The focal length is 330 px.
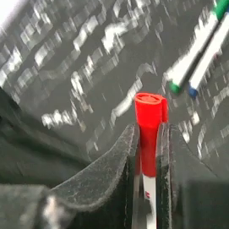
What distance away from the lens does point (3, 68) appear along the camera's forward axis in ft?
1.885

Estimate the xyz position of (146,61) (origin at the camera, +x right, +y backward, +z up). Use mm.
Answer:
(40, -406, 65)

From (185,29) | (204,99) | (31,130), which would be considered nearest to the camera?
(31,130)

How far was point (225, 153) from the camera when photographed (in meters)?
0.304

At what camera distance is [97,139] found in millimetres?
399

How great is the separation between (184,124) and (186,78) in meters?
0.055

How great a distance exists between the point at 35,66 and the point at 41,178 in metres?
0.406

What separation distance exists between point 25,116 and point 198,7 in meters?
0.296

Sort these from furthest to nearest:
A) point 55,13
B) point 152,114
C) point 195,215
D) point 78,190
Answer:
point 55,13 → point 152,114 → point 78,190 → point 195,215

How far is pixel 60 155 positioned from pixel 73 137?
0.260m

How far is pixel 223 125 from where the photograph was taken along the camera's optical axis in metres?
0.316

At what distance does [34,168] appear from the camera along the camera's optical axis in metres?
0.146

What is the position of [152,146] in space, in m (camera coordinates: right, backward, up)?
(0.017, -0.143, -0.014)

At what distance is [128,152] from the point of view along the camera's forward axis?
105 mm

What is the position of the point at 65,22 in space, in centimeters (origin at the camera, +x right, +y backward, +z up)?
(-7.6, -53.5, 14.6)

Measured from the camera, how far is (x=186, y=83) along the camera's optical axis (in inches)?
14.14

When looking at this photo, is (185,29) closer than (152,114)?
No

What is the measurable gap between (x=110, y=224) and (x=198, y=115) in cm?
28.8

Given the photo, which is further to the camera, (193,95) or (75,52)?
(75,52)

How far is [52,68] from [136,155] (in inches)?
16.03

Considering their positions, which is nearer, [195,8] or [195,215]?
[195,215]

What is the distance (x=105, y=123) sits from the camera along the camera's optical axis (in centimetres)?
40.3

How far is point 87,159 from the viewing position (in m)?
0.173
